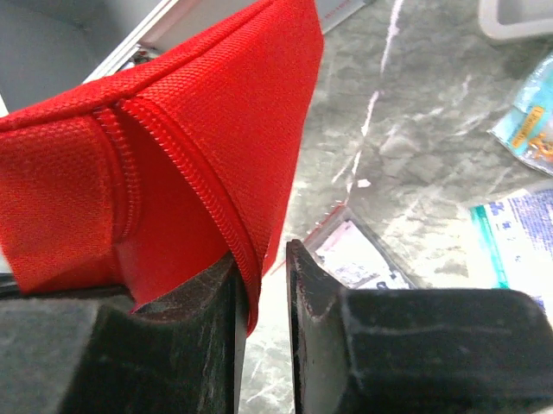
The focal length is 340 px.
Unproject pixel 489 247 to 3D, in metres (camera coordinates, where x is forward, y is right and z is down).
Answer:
(0.200, 0.123, 0.025)

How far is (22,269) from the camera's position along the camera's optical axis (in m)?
0.105

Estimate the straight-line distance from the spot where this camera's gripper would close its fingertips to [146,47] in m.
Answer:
0.114

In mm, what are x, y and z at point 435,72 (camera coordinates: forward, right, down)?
(215, 97, -84)

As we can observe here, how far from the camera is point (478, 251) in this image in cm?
20.4

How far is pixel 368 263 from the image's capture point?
24.8 cm

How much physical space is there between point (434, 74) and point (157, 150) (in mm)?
190

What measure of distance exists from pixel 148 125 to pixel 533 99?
20.2cm

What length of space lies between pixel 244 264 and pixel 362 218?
15.2cm

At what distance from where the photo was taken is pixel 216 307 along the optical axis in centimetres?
8.6

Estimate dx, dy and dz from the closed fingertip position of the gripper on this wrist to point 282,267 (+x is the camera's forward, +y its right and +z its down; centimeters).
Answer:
(12.8, 0.3, 3.5)

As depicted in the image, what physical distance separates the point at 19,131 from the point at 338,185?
199mm

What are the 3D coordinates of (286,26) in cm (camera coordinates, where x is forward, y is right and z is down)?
(13.8, 0.1, -7.3)

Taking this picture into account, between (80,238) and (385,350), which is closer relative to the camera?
(385,350)

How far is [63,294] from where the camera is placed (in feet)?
0.386

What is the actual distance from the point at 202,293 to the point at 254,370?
0.250 metres

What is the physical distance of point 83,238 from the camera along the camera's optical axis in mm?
103

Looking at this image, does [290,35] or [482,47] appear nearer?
[290,35]

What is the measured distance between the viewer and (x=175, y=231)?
0.118 metres

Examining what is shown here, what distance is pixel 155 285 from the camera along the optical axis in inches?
5.22

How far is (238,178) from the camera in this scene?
108mm

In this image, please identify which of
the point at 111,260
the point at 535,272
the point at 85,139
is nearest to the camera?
the point at 85,139

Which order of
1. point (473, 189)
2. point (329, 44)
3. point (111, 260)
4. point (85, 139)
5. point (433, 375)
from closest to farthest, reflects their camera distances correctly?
point (433, 375), point (85, 139), point (111, 260), point (473, 189), point (329, 44)

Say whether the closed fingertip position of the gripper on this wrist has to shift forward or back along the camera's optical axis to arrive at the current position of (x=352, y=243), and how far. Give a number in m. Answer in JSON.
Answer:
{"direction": "forward", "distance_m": 0.101}

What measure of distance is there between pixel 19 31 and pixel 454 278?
37.0 centimetres

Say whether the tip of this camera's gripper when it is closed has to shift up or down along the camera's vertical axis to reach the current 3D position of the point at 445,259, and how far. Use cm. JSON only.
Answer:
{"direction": "down", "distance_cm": 2.0}
